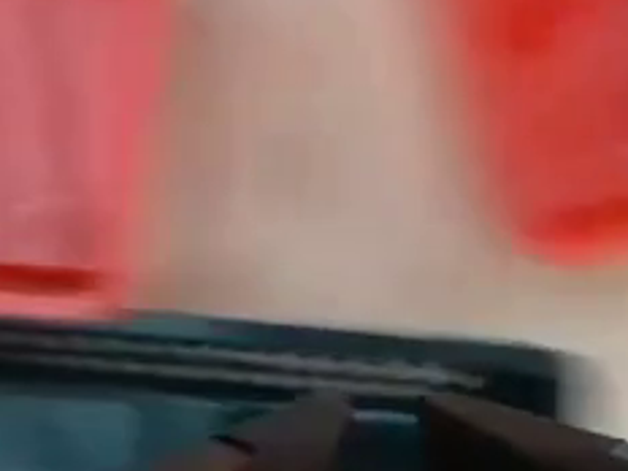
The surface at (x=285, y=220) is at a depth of 21.8 centimeters.
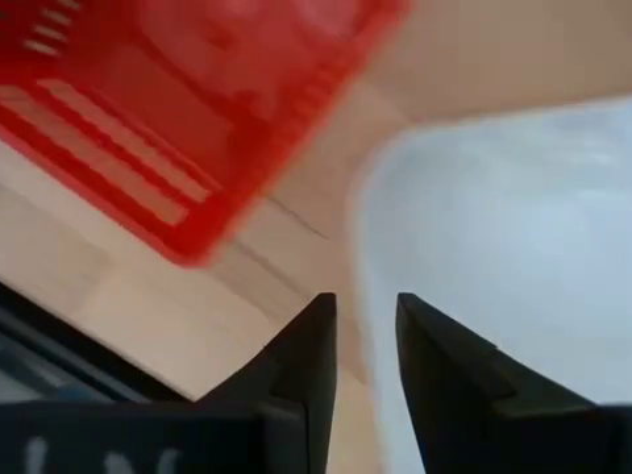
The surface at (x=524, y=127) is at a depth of 18.2 centimeters.
